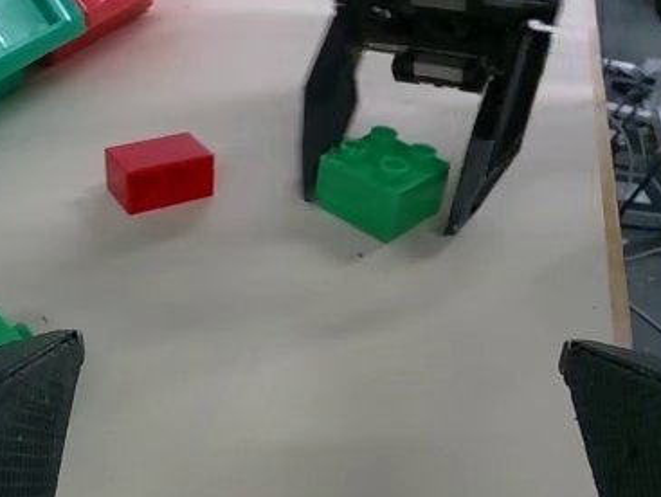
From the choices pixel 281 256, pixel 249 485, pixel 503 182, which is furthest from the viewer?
pixel 503 182

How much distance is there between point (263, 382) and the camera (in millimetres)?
172

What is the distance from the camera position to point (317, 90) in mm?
253

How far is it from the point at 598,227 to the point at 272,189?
11.5 centimetres

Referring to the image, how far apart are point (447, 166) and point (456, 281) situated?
0.138 ft

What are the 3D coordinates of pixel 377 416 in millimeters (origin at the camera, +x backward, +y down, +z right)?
(-167, 40, 11)

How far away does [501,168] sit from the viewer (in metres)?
0.238

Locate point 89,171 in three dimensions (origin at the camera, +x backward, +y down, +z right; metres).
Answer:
(-0.247, -0.027, -0.085)

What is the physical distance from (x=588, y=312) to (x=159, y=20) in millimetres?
270

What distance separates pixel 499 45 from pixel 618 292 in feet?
0.296

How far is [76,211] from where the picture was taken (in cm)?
22.6

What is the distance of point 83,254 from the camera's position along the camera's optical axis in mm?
208

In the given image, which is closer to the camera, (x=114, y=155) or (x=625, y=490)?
(x=625, y=490)

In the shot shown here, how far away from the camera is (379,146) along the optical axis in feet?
0.799

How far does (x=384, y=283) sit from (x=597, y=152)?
14.1 centimetres

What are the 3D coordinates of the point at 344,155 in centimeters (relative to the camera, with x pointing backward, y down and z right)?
(-23.7, -3.0, 0.4)

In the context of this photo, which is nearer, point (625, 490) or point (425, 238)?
point (625, 490)

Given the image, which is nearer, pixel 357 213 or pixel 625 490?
pixel 625 490

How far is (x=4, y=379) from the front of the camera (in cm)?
7.1

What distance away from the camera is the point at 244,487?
0.144 metres

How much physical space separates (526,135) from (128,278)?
0.612 ft

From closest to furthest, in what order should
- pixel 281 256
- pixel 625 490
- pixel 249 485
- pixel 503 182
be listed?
1. pixel 625 490
2. pixel 249 485
3. pixel 281 256
4. pixel 503 182

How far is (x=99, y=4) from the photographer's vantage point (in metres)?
0.297
